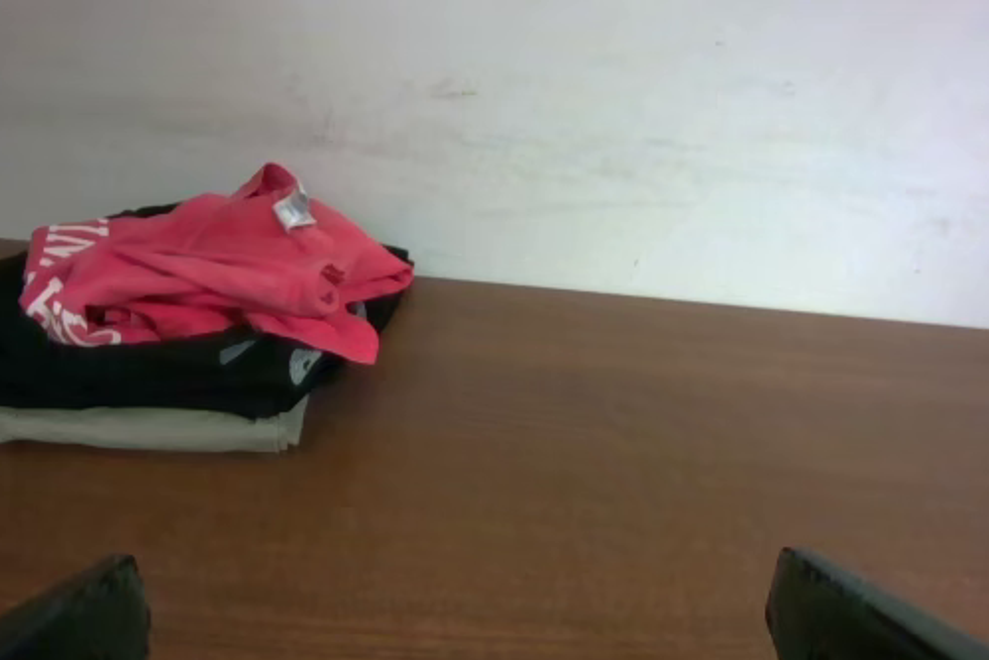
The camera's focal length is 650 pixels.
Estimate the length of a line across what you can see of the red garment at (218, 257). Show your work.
True size ≈ 27.3 cm
Opposite edges: (29, 246), (411, 269)
Size in the image = √((411 - 29)² + (269 - 246)²) = 383 px
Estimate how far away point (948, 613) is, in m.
0.320
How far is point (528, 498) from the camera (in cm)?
37.1
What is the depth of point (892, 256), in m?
0.599
